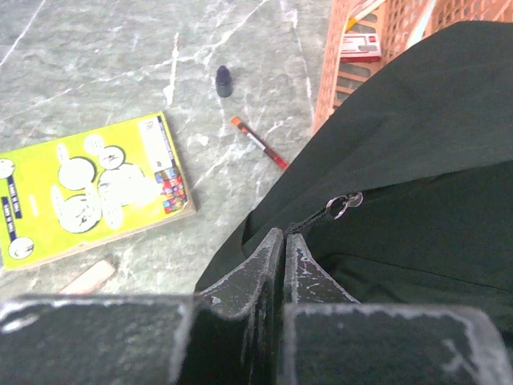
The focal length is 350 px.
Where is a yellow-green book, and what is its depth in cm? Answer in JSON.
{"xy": [82, 188], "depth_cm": 38.4}
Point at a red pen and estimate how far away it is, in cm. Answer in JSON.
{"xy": [259, 143], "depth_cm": 45.3}
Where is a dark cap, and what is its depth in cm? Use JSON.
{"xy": [224, 80], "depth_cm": 42.8}
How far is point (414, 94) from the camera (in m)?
0.173
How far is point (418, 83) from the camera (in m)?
0.177
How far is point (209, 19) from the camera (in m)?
0.481
